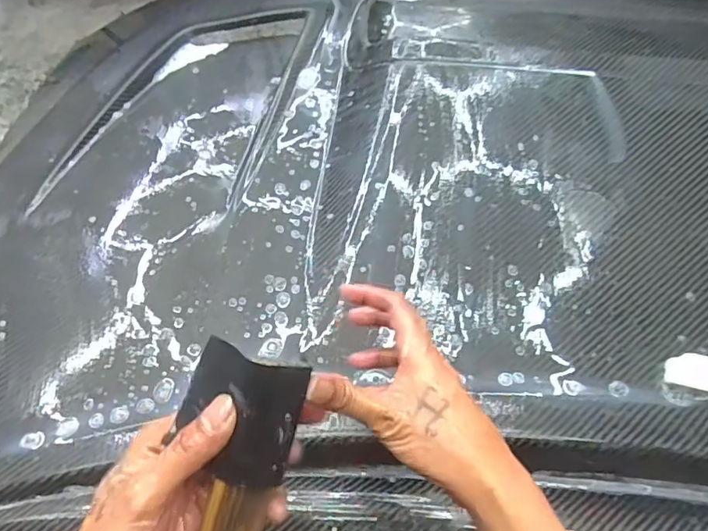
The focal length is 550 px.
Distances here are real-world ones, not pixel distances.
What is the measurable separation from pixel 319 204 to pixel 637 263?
0.307m

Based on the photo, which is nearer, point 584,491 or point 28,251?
point 584,491

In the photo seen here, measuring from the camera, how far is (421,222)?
1.758ft

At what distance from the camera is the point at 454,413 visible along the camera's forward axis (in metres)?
0.323

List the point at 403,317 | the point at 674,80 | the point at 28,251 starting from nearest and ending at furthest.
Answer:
the point at 403,317, the point at 28,251, the point at 674,80

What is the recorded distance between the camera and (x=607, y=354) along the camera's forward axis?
0.499 m

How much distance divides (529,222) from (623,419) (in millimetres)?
192

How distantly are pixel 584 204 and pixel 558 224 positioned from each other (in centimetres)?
3.5

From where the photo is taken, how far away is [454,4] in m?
0.781

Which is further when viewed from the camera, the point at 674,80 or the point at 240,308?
the point at 674,80

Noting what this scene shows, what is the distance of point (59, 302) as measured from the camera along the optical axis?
0.516m

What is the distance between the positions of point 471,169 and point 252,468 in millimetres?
370

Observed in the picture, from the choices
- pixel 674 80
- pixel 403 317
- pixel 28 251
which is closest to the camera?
pixel 403 317

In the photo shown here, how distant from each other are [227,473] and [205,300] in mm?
249

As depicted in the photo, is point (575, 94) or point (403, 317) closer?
point (403, 317)

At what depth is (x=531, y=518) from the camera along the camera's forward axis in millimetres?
293

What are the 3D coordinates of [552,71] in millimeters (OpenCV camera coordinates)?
(212, -208, 600)

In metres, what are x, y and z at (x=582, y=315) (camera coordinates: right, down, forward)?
(0.207, 0.045, 0.509)

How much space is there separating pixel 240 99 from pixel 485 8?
0.372m

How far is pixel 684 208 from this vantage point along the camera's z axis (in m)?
0.544

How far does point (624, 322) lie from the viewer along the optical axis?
50.9 cm

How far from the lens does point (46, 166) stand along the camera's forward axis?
608mm

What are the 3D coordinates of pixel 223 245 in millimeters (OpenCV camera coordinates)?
(-132, -20, 547)
